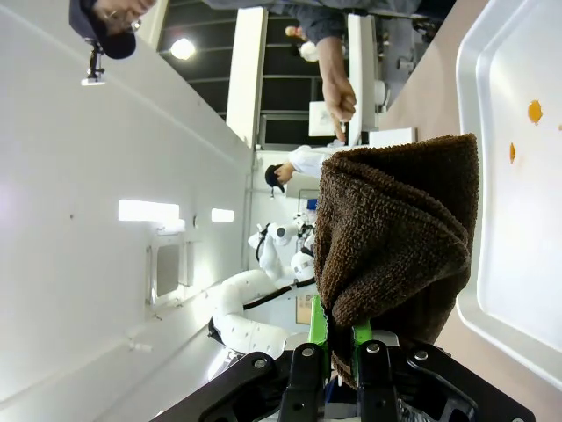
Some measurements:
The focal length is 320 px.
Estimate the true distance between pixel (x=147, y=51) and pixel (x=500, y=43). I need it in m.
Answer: 2.84 m
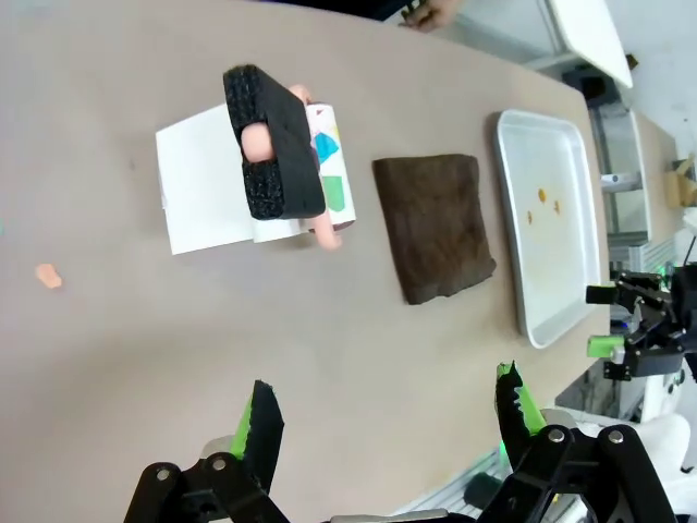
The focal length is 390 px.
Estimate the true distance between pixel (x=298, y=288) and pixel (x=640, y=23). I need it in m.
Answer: 3.70 m
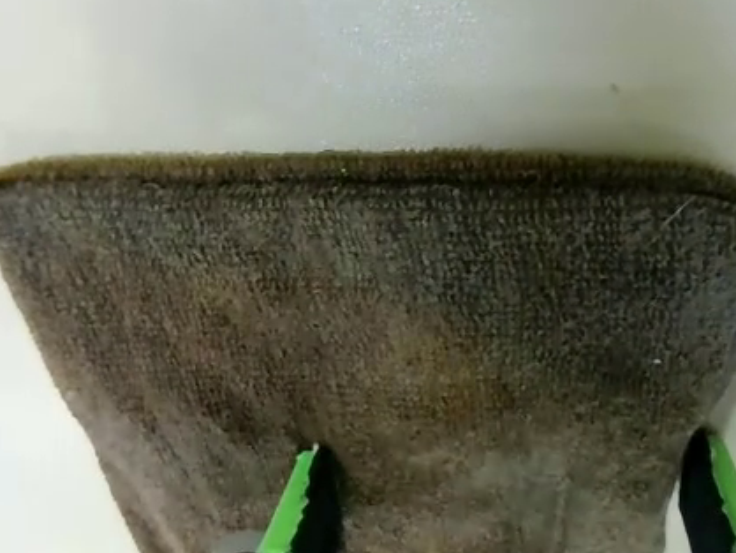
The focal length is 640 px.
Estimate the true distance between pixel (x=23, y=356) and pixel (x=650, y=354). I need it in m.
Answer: 0.15 m
